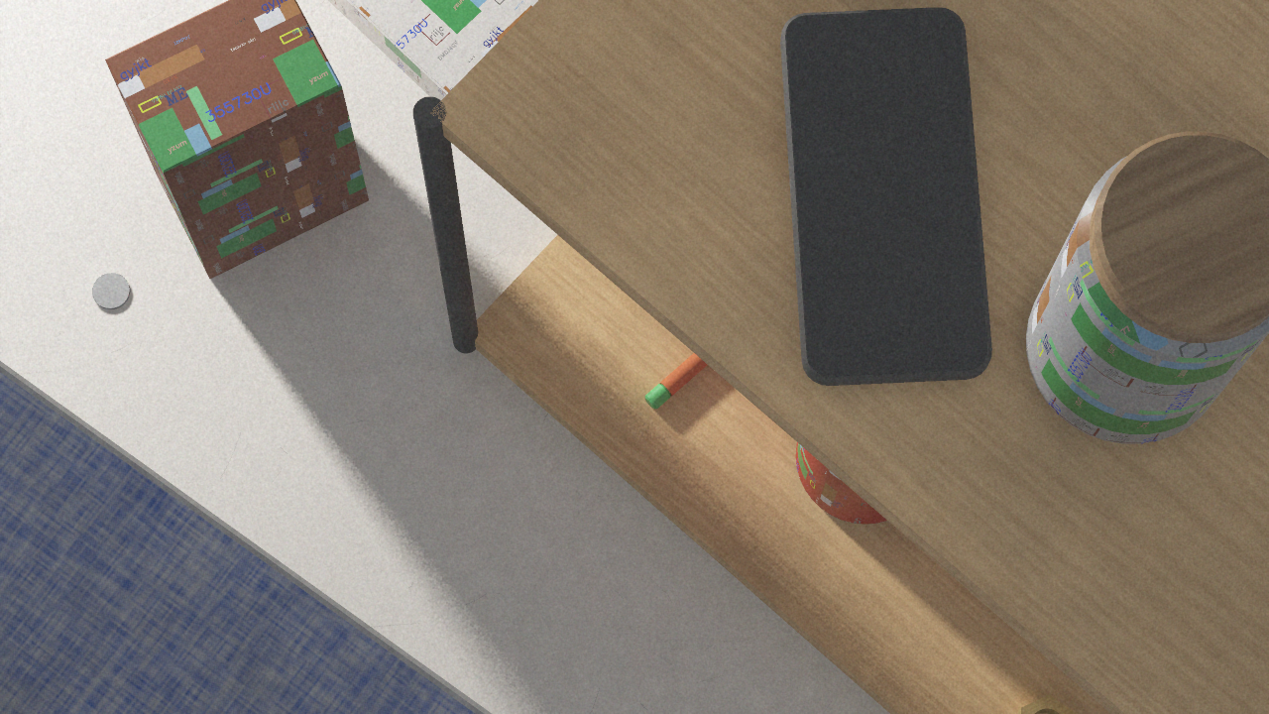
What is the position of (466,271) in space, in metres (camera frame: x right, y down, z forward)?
(-0.076, -0.039, 1.362)

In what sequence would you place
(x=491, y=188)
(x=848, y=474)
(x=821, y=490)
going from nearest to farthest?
1. (x=848, y=474)
2. (x=821, y=490)
3. (x=491, y=188)

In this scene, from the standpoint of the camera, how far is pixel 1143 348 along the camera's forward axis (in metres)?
1.01

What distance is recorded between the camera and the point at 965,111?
1160mm

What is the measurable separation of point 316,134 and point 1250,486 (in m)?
0.48

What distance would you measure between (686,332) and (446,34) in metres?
0.40

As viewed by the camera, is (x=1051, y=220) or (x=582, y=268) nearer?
(x=1051, y=220)

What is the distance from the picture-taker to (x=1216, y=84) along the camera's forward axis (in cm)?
117.2

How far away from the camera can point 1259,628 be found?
111.7cm

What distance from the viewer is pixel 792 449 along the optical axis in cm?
146.0

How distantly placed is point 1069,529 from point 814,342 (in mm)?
118

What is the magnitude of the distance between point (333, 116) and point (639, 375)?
0.677 ft

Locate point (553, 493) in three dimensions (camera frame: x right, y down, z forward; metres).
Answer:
(-0.039, 0.067, 1.469)

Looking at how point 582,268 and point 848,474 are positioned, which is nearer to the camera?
point 848,474

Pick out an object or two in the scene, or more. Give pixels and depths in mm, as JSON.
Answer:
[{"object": "box", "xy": [243, 127], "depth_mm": 1339}, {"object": "jar", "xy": [1156, 290], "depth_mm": 993}]

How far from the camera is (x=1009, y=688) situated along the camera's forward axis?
143.1cm

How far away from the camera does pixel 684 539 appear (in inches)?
57.64

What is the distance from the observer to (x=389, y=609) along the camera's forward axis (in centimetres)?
145.3
